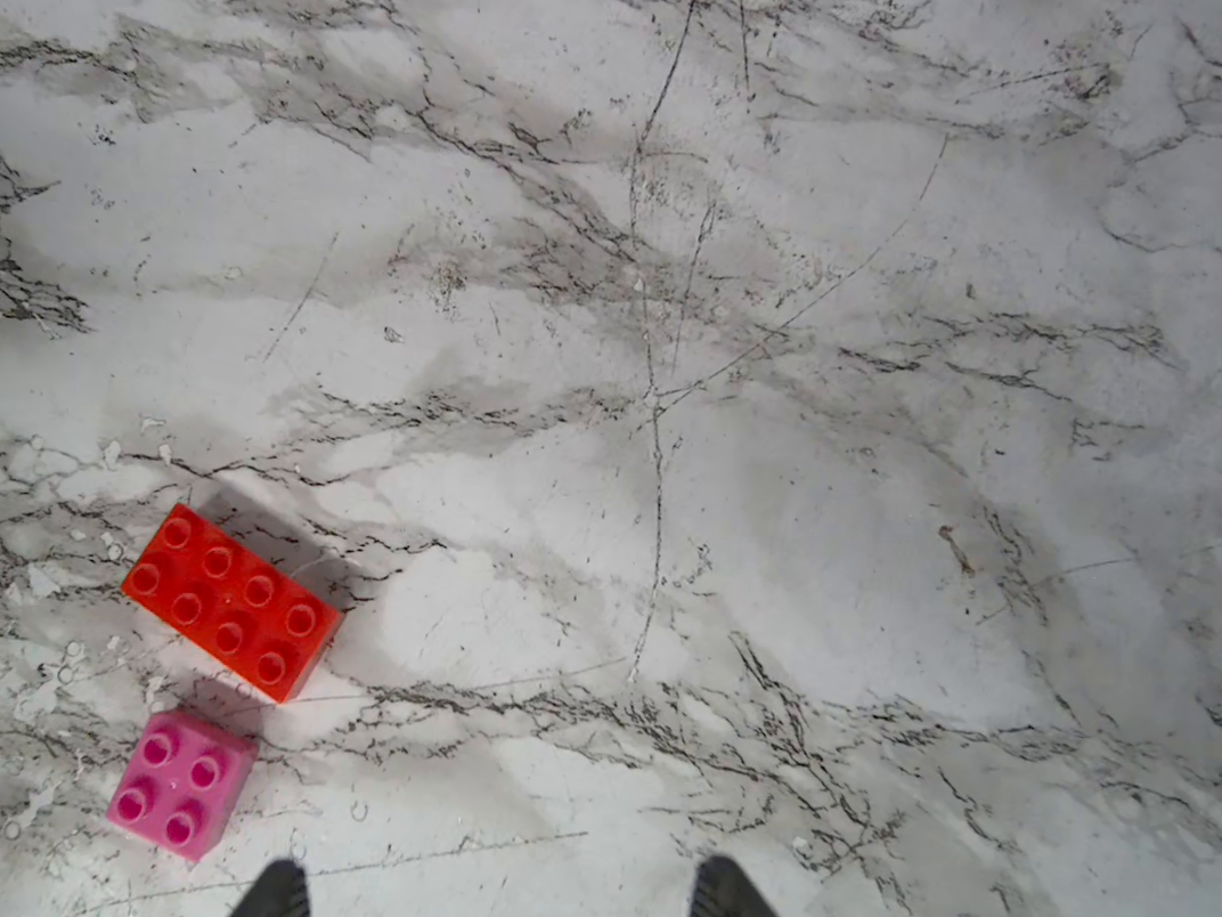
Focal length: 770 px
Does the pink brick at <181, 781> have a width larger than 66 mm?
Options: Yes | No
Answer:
No
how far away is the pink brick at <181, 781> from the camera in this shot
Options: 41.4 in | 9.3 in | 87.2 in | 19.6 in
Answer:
9.3 in
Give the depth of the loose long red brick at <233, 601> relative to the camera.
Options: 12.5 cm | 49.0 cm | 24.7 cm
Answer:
24.7 cm
